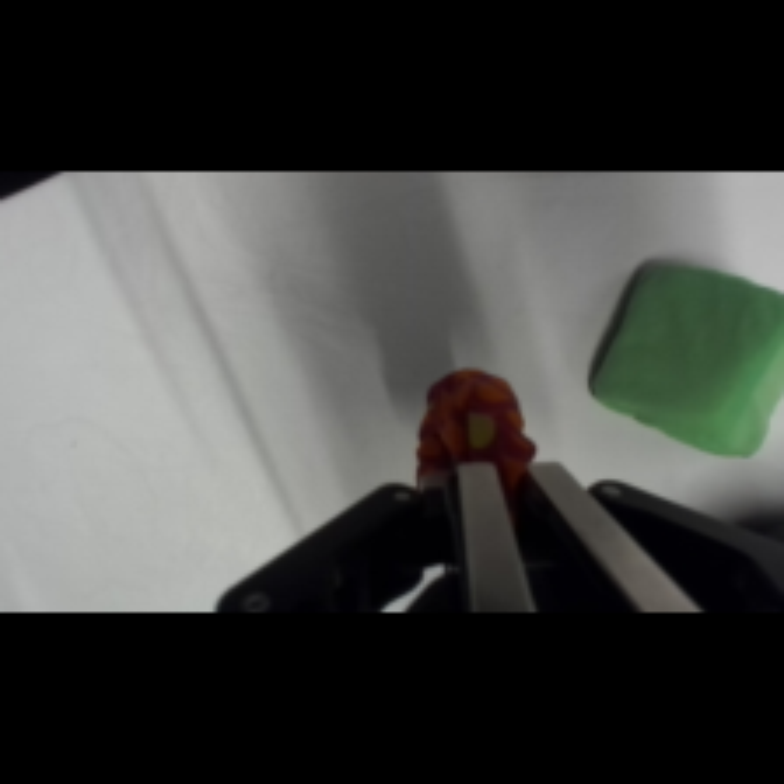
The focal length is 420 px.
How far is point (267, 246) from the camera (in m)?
0.22
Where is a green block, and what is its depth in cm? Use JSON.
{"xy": [694, 358], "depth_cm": 20.3}
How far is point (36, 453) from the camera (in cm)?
25.4
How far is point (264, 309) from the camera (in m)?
0.23
